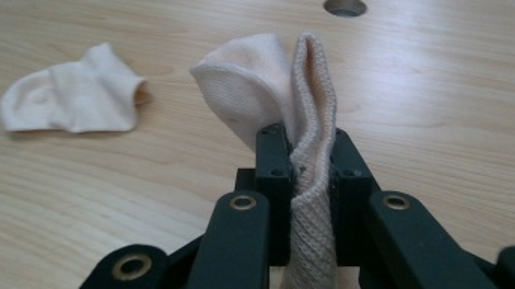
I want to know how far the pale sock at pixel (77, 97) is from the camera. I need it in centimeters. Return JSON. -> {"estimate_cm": 24.9}
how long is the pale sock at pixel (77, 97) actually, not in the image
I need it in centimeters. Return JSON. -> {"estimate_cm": 11.0}
